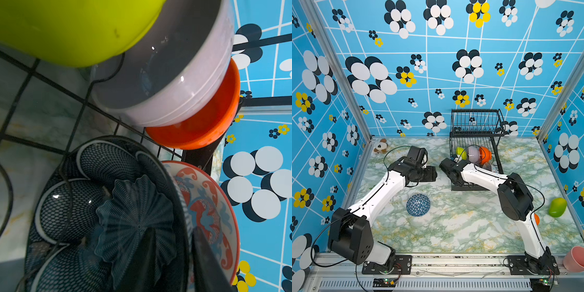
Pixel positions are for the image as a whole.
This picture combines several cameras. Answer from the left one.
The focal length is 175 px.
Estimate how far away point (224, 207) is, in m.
0.158
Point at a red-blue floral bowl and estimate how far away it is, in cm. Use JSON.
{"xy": [208, 209], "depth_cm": 17.5}
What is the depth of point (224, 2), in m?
0.098
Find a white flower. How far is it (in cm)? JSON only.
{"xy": [268, 183], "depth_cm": 51.9}
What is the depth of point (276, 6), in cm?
32.7
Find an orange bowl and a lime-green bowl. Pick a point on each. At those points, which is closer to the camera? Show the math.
Orange bowl: pixel (206, 124), depth ≈ 16.4 cm
Lime-green bowl: pixel (70, 19), depth ≈ 6.3 cm
Compare the depths: 6.3 < 16.4
Closer to the camera: lime-green bowl
